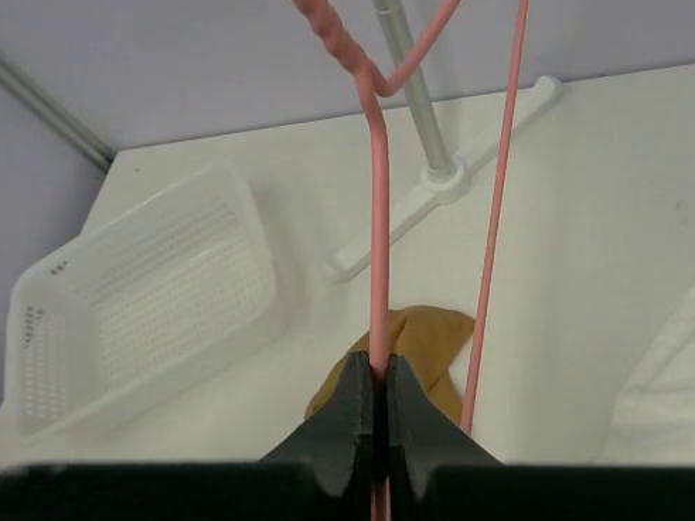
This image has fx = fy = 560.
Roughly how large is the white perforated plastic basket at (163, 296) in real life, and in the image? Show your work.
Actual size ≈ 35.2 cm
Edge pixels: (6, 383), (266, 238)
Apparent size = √((266 - 6)² + (383 - 238)²) = 298 px
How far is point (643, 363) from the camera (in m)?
0.515
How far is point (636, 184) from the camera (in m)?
0.607
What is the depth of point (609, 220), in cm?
59.8
